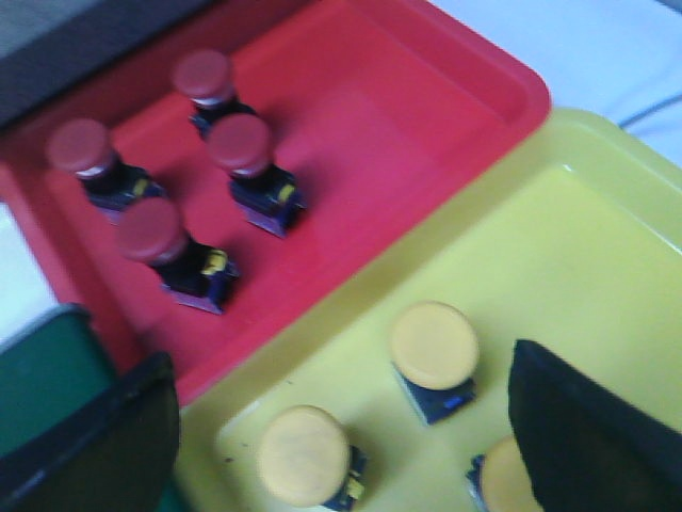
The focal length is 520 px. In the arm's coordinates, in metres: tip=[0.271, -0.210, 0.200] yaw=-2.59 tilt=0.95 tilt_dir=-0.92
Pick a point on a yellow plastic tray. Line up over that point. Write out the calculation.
Yellow plastic tray: at (555, 251)
Spot straight below the gripper: (404, 504)
Offset right in the image ≈ 0.102 m
Offset up in the image ≈ 0.132 m
Image right, in the arm's axes = (cos(yaw), sin(yaw)) = (cos(-2.59), sin(-2.59)) = (-0.852, -0.524)
Image up, in the arm's axes = (-sin(yaw), cos(yaw)) = (0.524, -0.852)
Move = offset right * image right + offset up * image up = 0.102 * (-0.852, -0.524) + 0.132 * (0.524, -0.852) = (-0.018, -0.166) m
New position = tip + move = (0.271, -0.210) + (-0.018, -0.166) = (0.253, -0.376) m
Distance to move = sqrt((-0.018)^2 + (-0.166)^2) = 0.167 m
Lined up before the move (within 0.02 m)? 0.167 >= 0.02, so no
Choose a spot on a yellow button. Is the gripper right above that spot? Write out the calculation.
Yellow button: at (434, 341)
Spot straight below the gripper: (404, 504)
Offset right in the image ≈ 0.023 m
Offset up in the image ≈ 0.051 m
Image right, in the arm's axes = (cos(yaw), sin(yaw)) = (cos(-2.59), sin(-2.59)) = (-0.852, -0.524)
Image up, in the arm's axes = (-sin(yaw), cos(yaw)) = (0.524, -0.852)
Move = offset right * image right + offset up * image up = 0.023 * (-0.852, -0.524) + 0.051 * (0.524, -0.852) = (0.007, -0.056) m
New position = tip + move = (0.271, -0.210) + (0.007, -0.056) = (0.278, -0.266) m
Distance to move = sqrt(0.007^2 + (-0.056)^2) = 0.056 m
Lined up (within 0.02 m)? 0.056 >= 0.02, so no
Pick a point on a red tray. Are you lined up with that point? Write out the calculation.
Red tray: at (389, 106)
Spot straight below the gripper: (404, 504)
Offset right in the image ≈ 0.012 m, ignoring height (the point only appears left of the landing spot because of the viewpoint)
Offset up in the image ≈ 0.262 m
Image right, in the arm's axes = (cos(yaw), sin(yaw)) = (cos(-2.59), sin(-2.59)) = (-0.852, -0.524)
Image up, in the arm's axes = (-sin(yaw), cos(yaw)) = (0.524, -0.852)
Move = offset right * image right + offset up * image up = 0.012 * (-0.852, -0.524) + 0.262 * (0.524, -0.852) = (0.127, -0.230) m
New position = tip + move = (0.271, -0.210) + (0.127, -0.230) = (0.398, -0.440) m
Distance to move = sqrt(0.127^2 + (-0.230)^2) = 0.263 m
Lined up (within 0.02 m)? 0.263 >= 0.02, so no
